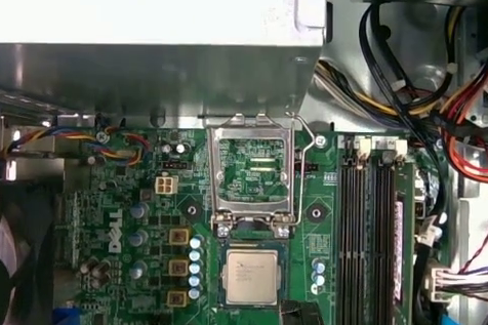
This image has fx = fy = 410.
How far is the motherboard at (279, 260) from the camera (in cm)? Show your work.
Physical span ~ 19.8 cm
Opposite edges: (73, 263), (413, 259)
Span in pixels = sqrt((413 - 73)**2 + (263 - 259)**2) = 340 px
Depth = focal length * physical span / span in pixels = 410 * 19.8 / 340 = 23.9 cm
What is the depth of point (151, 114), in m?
0.249
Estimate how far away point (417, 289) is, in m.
0.212
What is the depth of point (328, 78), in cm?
23.3
